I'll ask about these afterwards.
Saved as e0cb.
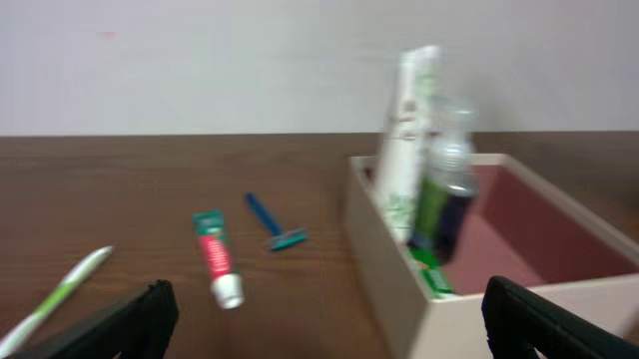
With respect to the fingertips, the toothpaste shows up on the left side of the frame.
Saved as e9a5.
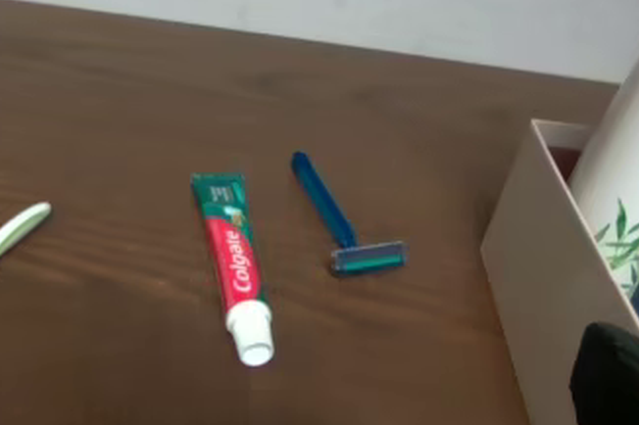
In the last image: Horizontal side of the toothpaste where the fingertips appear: right
